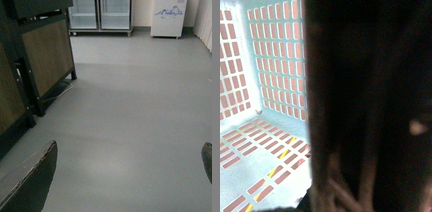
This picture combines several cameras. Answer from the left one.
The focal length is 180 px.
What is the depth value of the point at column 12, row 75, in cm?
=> 99.0cm
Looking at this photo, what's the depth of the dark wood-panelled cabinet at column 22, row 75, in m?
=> 1.097m
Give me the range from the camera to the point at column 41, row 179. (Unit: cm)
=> 8.1cm
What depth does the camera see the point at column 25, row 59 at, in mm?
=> 1064mm
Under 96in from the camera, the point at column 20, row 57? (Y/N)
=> Y
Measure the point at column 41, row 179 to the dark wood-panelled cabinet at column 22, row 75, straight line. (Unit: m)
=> 1.143m
